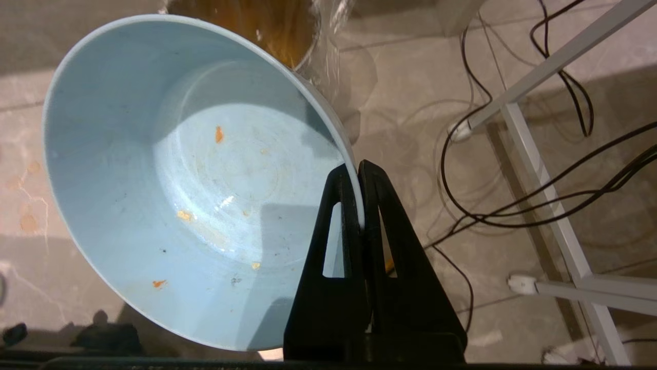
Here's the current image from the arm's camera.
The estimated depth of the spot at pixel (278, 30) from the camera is 519 mm.
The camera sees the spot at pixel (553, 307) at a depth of 695 mm.
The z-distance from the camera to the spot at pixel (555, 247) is 730 mm.
